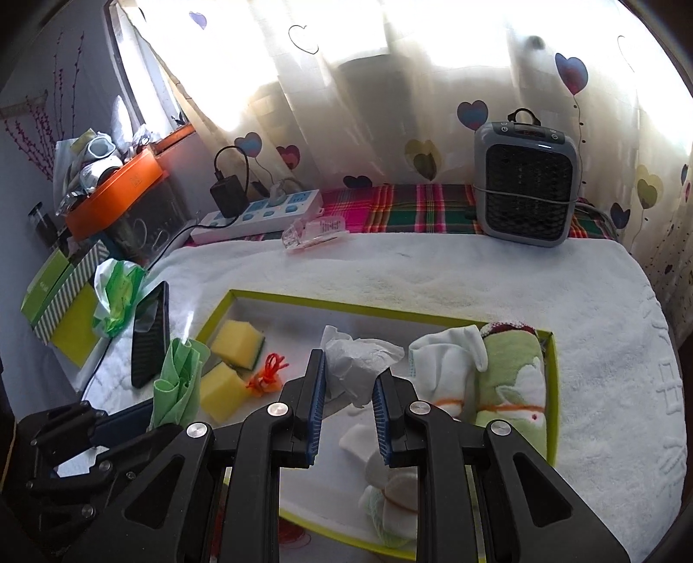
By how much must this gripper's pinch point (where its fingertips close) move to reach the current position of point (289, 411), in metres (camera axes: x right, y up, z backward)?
(-0.018, -0.001, 0.054)

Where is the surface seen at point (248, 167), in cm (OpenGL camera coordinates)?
(-16.4, 21.1, -40.1)

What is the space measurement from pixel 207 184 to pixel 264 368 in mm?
478

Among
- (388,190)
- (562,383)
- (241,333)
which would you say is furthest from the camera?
(388,190)

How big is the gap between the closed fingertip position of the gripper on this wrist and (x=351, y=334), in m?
0.079

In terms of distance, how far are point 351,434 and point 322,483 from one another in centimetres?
4.0

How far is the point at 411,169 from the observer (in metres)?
0.380

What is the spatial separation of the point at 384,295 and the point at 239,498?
0.676ft

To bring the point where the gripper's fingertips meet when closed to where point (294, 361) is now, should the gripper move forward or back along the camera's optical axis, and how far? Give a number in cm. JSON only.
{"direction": "forward", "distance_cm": 7.9}

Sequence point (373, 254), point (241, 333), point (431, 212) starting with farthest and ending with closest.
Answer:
point (431, 212)
point (373, 254)
point (241, 333)

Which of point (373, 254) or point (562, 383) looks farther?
point (373, 254)

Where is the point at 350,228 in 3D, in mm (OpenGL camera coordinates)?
(8, 82, -345)

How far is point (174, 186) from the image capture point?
0.508 meters

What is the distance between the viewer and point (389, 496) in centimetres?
9.2

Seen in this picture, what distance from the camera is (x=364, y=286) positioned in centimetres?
24.9

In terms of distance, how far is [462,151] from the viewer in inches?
12.47

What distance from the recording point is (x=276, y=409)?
0.251 ft

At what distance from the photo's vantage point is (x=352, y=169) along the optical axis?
15.46 inches

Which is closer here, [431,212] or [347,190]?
[431,212]

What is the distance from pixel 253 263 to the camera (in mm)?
319

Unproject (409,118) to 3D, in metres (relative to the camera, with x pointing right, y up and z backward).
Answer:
(0.092, 0.245, -0.314)

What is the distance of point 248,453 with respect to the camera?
57 mm

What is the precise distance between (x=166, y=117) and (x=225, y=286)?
0.549 metres

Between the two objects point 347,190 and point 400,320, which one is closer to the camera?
point 400,320

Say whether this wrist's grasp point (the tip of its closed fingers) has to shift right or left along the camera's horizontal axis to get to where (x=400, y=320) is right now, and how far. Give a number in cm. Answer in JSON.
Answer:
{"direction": "right", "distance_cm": 3.8}

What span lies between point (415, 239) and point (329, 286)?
4.52 inches

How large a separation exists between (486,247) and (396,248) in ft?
0.335
